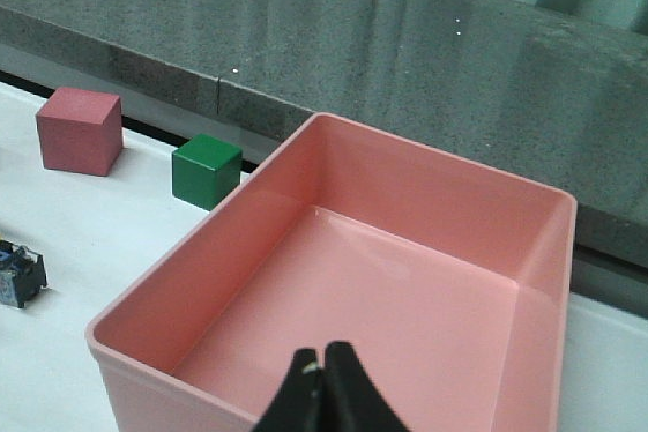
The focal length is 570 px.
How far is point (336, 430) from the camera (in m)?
0.086
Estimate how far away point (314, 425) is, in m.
0.084
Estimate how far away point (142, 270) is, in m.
0.477
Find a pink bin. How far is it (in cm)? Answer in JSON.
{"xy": [437, 201], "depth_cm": 52.5}
